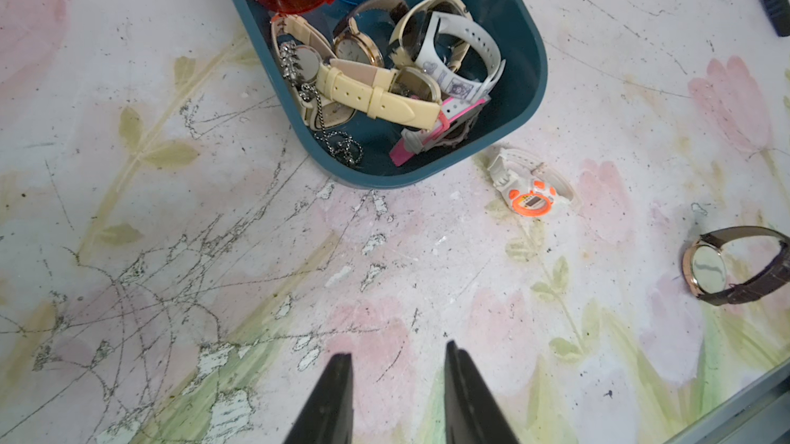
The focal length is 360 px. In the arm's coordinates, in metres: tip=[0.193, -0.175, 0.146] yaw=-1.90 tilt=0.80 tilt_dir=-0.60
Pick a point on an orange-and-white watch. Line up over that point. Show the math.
Orange-and-white watch: at (531, 197)
Where the gripper would land: (340, 323)
Error right in the image ≈ 0.127 m
Error up in the image ≈ 0.077 m
Image right, in the arm's axes = (cos(yaw), sin(yaw)) = (cos(-1.90), sin(-1.90)) = (-0.323, -0.946)
Image up, in the arm's axes = (-sin(yaw), cos(yaw)) = (0.946, -0.323)
Move = error right × image right + error up × image up = 0.127 × (-0.323, -0.946) + 0.077 × (0.946, -0.323) = (0.032, -0.145) m
Target = tip + move = (0.193, -0.175) + (0.032, -0.145) = (0.225, -0.320) m
Length of the move = √(0.032² + (-0.145)²) = 0.148 m
Lined up already (within 0.02 m)? 0.148 ≥ 0.02, so no
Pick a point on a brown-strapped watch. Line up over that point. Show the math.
Brown-strapped watch: at (741, 266)
Where the gripper would land: (340, 323)
Error right in the image ≈ 0.354 m
Error up in the image ≈ 0.035 m
Image right, in the arm's axes = (cos(yaw), sin(yaw)) = (cos(-1.90), sin(-1.90)) = (-0.323, -0.946)
Image up, in the arm's axes = (-sin(yaw), cos(yaw)) = (0.946, -0.323)
Move = error right × image right + error up × image up = 0.354 × (-0.323, -0.946) + 0.035 × (0.946, -0.323) = (-0.081, -0.346) m
Target = tip + move = (0.193, -0.175) + (-0.081, -0.346) = (0.112, -0.521) m
Length of the move = √((-0.081)² + (-0.346)²) = 0.355 m
Lined up already (within 0.02 m)? 0.355 ≥ 0.02, so no
